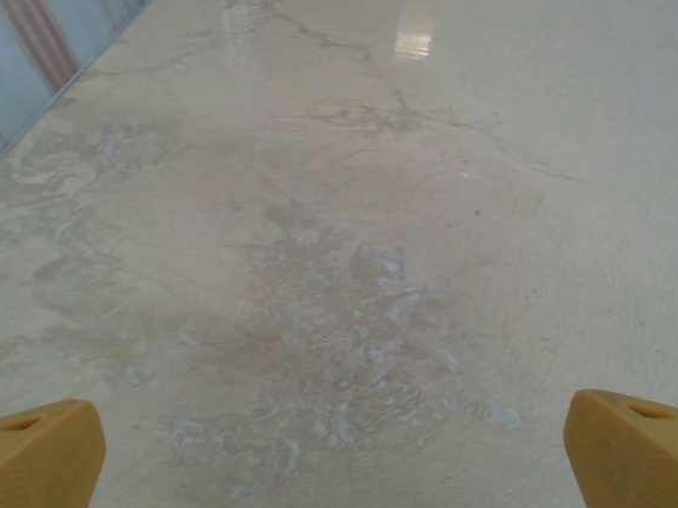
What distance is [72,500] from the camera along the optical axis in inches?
3.32

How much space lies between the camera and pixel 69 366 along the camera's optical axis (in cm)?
18.8

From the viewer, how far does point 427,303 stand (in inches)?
8.06

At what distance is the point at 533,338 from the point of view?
19.6cm

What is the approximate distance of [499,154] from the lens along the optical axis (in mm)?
253

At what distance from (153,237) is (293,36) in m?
0.175

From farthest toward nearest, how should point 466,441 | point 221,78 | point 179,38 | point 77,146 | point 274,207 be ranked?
1. point 179,38
2. point 221,78
3. point 77,146
4. point 274,207
5. point 466,441

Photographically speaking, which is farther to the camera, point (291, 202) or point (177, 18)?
point (177, 18)

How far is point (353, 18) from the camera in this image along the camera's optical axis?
12.69 inches

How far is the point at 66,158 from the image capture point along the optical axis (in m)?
0.250

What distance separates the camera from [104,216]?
0.750 feet

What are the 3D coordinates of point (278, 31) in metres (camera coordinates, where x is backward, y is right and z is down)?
(-0.313, -0.042, -0.152)

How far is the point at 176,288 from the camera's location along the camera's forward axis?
208 millimetres

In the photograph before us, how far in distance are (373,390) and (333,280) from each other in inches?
2.04

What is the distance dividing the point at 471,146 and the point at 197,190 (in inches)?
5.86

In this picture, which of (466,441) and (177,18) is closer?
(466,441)

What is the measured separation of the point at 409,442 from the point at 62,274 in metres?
0.170

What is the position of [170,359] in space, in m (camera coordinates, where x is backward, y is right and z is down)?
(-0.190, -0.069, 0.043)

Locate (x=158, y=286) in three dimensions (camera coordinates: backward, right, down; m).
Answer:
(-0.208, -0.082, 0.015)

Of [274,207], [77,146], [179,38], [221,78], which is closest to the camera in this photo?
[274,207]

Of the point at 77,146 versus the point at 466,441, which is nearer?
the point at 466,441

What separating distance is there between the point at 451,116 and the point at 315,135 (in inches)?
3.14
